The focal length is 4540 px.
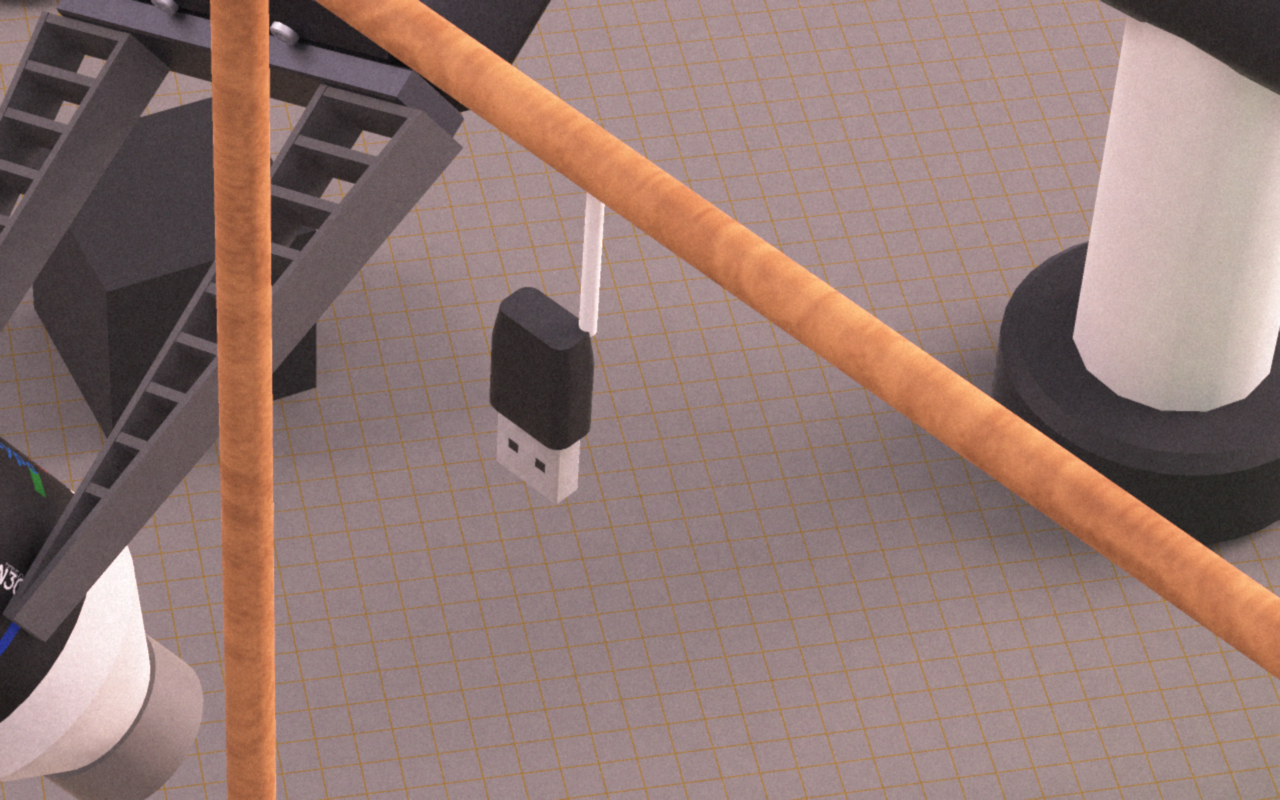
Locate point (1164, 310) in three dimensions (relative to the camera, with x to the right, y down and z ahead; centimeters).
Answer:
(13.4, -2.3, 116.1)

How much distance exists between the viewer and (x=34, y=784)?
112.3cm

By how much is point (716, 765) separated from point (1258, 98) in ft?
0.700

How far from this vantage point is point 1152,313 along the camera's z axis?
3.818 ft

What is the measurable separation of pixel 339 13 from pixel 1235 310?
0.578 metres

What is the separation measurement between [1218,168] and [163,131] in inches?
11.11

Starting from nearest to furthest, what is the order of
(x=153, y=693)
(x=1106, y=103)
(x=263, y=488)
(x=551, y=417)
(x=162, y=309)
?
(x=551, y=417) → (x=263, y=488) → (x=153, y=693) → (x=162, y=309) → (x=1106, y=103)

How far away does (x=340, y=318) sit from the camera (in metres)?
1.243

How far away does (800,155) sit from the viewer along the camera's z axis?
1.299 m

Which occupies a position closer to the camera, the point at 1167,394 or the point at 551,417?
the point at 551,417

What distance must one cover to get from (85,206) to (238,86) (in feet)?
1.782

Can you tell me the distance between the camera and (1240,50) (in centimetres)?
108.1

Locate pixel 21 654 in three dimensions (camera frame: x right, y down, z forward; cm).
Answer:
(-10.0, 4.1, 73.5)

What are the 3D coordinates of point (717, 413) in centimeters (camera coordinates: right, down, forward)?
(2.1, 0.4, 122.5)

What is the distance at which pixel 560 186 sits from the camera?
1284mm

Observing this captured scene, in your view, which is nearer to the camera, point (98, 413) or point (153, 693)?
point (153, 693)

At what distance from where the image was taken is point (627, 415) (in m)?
1.223

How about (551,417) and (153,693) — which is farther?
(153,693)

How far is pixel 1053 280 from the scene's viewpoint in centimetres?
121.7

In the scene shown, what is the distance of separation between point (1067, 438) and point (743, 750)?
0.400 ft

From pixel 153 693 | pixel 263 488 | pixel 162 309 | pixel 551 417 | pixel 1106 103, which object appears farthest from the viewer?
pixel 1106 103

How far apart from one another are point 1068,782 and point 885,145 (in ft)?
0.781

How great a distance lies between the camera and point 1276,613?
542 mm
